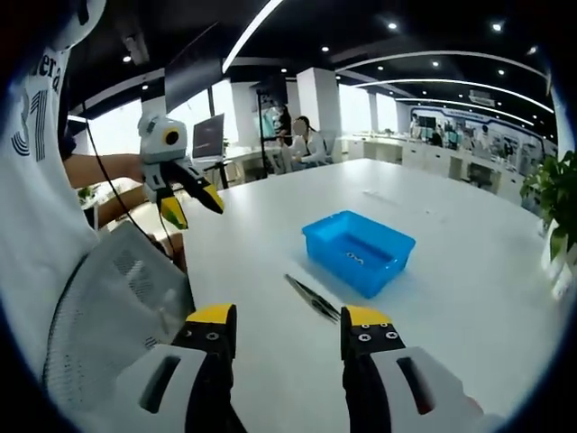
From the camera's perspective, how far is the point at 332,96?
12.239 ft

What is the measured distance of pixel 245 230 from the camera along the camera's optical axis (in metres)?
0.46

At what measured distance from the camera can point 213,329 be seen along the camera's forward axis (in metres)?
0.07

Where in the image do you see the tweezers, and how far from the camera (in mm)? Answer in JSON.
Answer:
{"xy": [312, 297], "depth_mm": 260}

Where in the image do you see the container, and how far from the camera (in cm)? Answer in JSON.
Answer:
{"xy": [334, 271], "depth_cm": 29.7}

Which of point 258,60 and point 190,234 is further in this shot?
point 258,60

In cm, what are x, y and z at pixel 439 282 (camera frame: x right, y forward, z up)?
(24.6, 23.1, -10.3)

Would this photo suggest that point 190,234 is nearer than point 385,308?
No

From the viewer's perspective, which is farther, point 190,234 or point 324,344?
point 190,234

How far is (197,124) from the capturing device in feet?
3.04

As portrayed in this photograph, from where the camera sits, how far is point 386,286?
0.837 ft

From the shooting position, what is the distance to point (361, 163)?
1.09 m

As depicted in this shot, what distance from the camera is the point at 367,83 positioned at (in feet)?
13.70

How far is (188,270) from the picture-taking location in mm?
334

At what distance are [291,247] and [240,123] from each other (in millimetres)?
4231

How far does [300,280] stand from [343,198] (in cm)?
36.5

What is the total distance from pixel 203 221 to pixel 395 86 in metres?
6.45

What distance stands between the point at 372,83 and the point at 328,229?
19.681 feet

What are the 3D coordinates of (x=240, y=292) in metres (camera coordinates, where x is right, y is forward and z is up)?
(-0.080, 0.279, -0.114)
